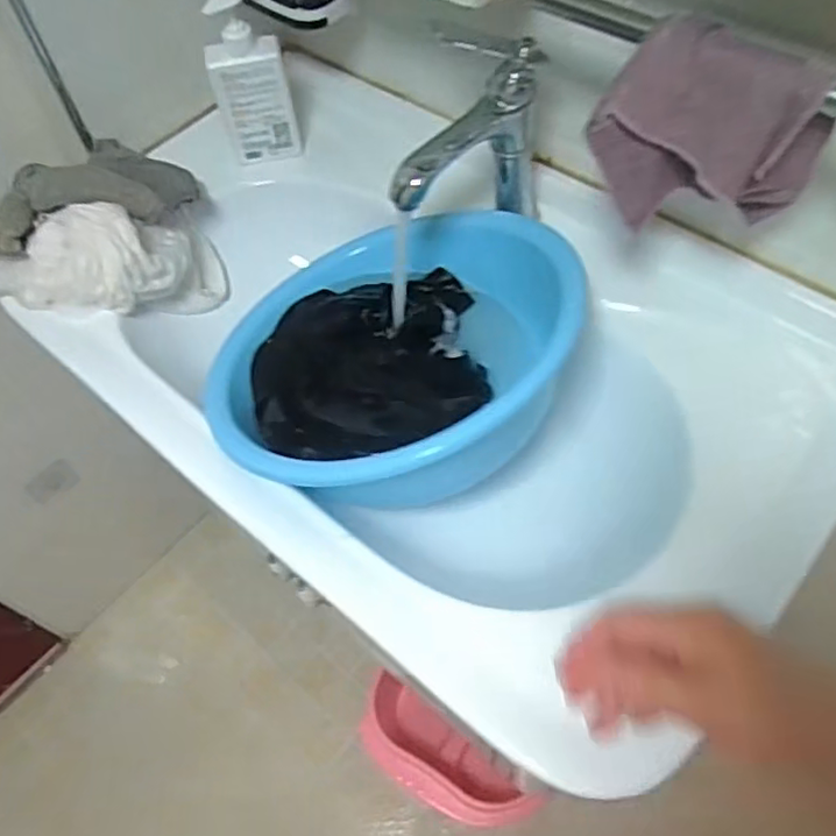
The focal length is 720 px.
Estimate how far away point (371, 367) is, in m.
0.681
